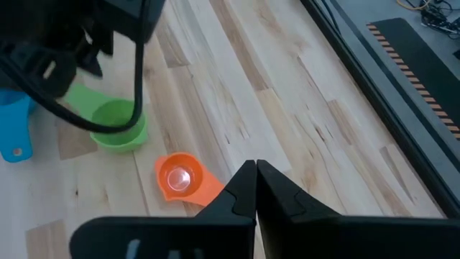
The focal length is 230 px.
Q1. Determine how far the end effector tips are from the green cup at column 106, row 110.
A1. about 30.1 cm

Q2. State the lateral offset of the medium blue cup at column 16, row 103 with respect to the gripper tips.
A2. left by 28.9 cm

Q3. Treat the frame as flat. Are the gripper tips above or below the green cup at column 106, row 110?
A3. below

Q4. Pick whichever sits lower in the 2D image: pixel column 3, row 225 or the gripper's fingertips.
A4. pixel column 3, row 225

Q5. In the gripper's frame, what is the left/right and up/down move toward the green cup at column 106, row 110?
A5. left by 19.6 cm, down by 3.4 cm

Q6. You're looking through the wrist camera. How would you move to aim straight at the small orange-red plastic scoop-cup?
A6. left by 7.2 cm, down by 12.5 cm

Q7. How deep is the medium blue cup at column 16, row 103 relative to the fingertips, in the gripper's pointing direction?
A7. about 19.1 cm

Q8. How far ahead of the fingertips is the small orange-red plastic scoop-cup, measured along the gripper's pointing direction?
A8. about 17.6 cm

